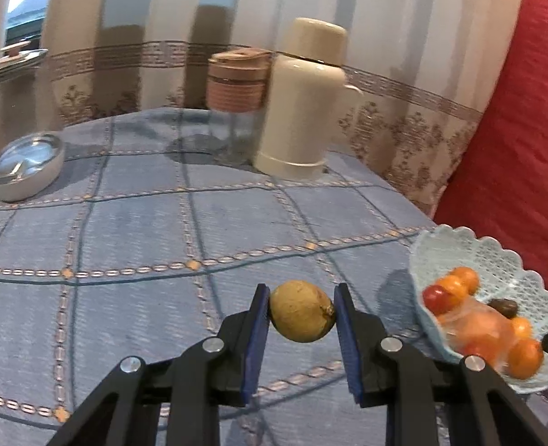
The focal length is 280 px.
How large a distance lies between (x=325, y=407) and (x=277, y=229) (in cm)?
19.5

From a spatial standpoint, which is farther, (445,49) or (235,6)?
(445,49)

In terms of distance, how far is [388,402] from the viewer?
6.3 cm

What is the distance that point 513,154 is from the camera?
0.75 metres

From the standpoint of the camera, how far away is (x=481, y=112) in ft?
2.75

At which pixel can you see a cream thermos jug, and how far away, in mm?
(305, 102), 363 mm

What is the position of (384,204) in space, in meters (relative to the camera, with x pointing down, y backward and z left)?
(-0.029, -0.409, -0.170)

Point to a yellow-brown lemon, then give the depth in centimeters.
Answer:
(303,311), 10.9 centimeters

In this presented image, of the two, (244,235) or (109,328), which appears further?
(244,235)

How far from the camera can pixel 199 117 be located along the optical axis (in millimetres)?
475

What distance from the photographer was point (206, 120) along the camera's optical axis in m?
0.48

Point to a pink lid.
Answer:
[237, 102]

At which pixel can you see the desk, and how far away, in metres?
(124, 266), 0.231 metres

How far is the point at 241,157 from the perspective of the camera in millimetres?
455

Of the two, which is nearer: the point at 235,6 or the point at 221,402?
the point at 221,402

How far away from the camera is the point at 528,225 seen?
68.8 centimetres

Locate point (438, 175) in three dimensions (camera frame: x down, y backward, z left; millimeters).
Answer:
(-180, -902, -611)

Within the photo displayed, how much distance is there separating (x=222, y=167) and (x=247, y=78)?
14.0cm

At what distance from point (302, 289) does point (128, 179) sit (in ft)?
1.07

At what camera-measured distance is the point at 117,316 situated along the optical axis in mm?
191

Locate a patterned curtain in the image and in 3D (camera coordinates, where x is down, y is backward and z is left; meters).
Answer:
(396, 12), at (-0.498, -0.470, -0.272)

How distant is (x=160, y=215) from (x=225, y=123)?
0.20 metres

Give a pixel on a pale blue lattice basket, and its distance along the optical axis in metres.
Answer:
(527, 284), 0.230 metres
